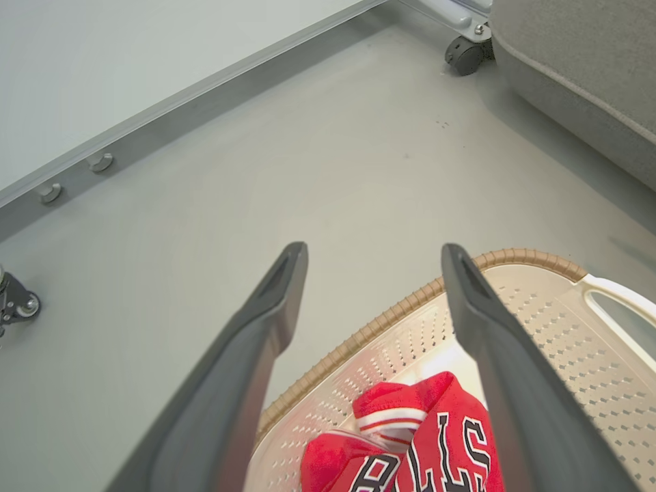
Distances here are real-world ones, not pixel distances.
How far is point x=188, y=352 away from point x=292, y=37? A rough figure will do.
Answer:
464 millimeters
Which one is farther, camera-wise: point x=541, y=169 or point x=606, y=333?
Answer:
point x=541, y=169
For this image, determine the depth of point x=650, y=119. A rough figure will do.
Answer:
281 millimeters
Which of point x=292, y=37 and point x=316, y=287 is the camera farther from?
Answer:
point x=292, y=37
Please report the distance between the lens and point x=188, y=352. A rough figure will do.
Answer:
389 millimeters
